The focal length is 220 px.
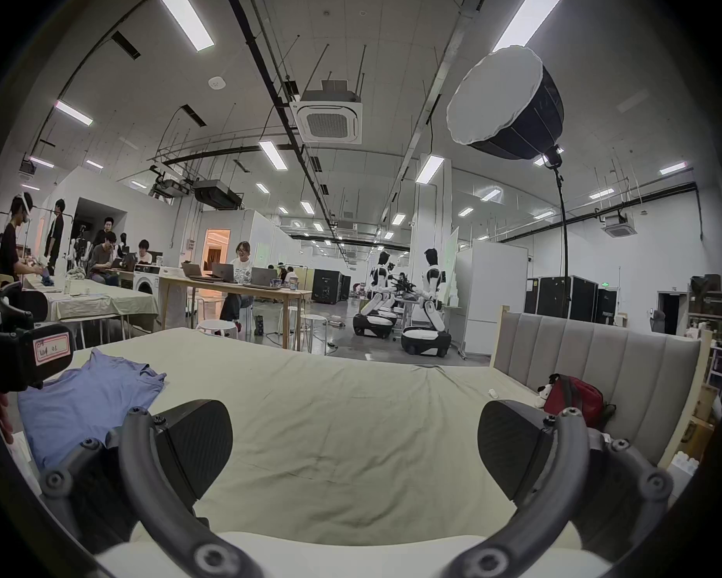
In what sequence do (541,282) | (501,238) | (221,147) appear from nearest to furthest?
(541,282) → (221,147) → (501,238)

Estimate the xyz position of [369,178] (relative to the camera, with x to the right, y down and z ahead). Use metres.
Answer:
(0.319, -3.993, 7.353)

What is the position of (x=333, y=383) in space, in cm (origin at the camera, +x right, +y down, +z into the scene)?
(-10.7, 37.0, 81.2)

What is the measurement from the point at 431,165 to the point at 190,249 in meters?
7.679

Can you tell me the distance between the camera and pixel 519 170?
16.599 ft

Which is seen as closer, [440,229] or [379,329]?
[379,329]

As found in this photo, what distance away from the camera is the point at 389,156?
604.7 cm

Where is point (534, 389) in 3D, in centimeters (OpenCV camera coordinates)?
(79.9, 45.5, 73.9)

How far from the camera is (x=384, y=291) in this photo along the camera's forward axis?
382.4 centimetres

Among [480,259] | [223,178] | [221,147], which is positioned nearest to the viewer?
[480,259]

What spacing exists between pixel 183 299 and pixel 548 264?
30.099 ft

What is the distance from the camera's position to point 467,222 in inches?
332.22

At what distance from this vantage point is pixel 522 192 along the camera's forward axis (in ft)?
20.627

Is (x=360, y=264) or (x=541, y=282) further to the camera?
(x=360, y=264)

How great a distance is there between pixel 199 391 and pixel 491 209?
9540 mm

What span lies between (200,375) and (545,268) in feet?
27.950

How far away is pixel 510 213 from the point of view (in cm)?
714.3

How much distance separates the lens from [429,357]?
2860 millimetres

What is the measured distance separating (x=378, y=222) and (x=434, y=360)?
7301mm

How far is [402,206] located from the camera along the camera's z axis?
786.5 cm

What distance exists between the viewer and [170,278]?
180.8 centimetres

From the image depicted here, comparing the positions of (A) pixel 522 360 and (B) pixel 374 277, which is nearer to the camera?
(A) pixel 522 360

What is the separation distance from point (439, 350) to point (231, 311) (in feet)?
9.193
